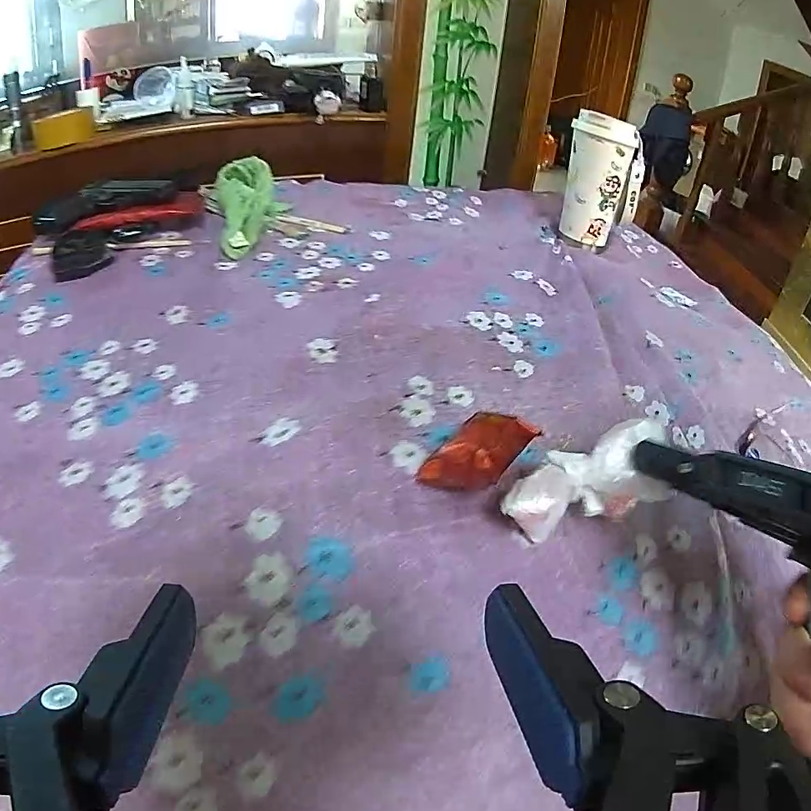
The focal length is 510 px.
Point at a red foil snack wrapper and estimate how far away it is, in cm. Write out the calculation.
Pixel: (471, 462)
Opposite edges: (456, 433), (500, 476)
Apparent size = √((500 − 456)² + (476 − 433)²) = 62 px
Physical size ≈ 3.5 cm
Distance = focal length × physical size ÷ apparent size = 510 × 3.5 ÷ 62 = 28.8 cm
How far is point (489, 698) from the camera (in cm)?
20.8
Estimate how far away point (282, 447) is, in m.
0.306
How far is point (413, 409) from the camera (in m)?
0.339
